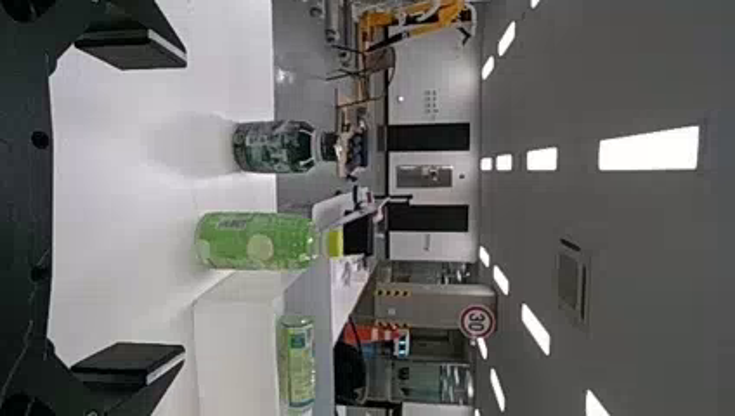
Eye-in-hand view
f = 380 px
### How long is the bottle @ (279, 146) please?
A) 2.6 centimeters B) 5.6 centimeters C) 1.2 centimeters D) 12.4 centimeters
D

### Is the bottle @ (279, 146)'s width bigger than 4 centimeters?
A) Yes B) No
A

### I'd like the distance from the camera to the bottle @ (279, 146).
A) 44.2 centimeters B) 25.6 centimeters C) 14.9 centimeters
A

